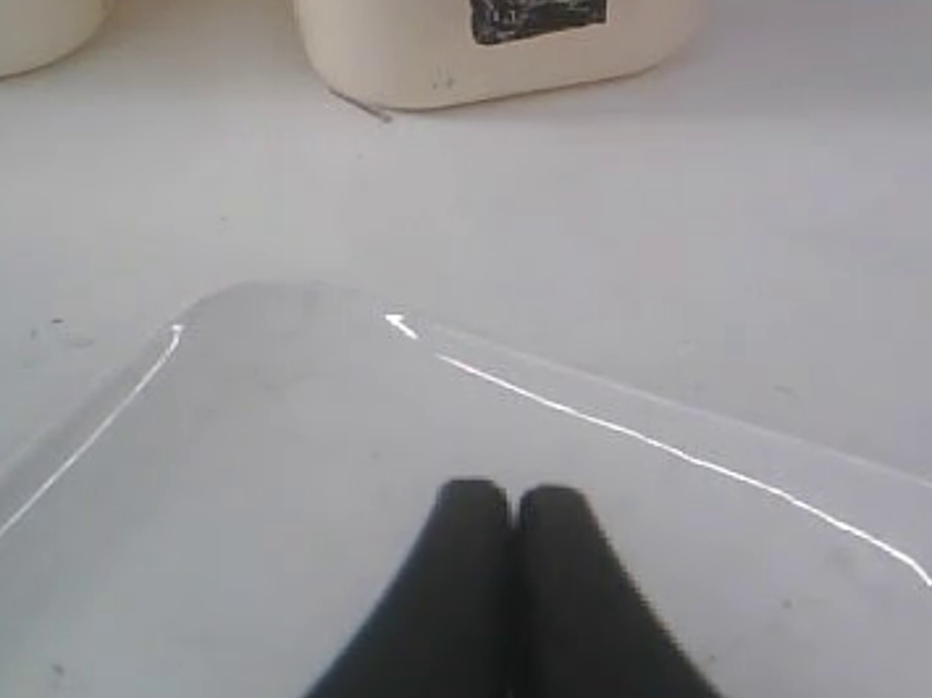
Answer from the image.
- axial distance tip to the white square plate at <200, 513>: 8 inches
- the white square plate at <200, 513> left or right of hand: Left
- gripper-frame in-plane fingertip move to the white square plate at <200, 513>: Left 3 inches / down 5 inches
